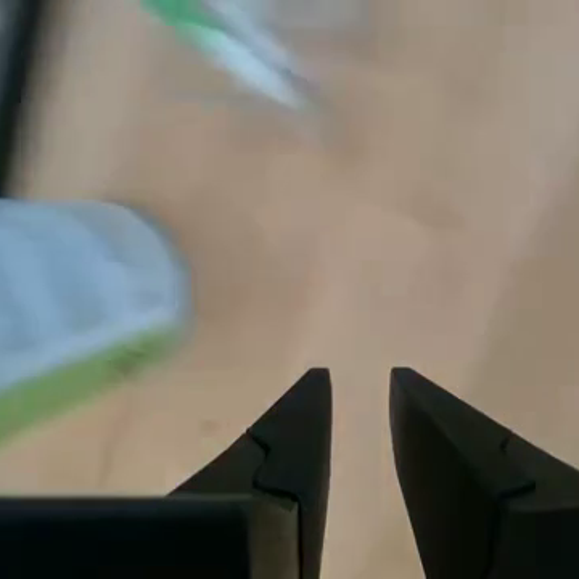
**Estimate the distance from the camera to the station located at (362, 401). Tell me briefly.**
Somewhere near 29.3 cm.

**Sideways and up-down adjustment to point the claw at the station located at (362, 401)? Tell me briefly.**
The offset is 2.0 cm right and 10.1 cm down.

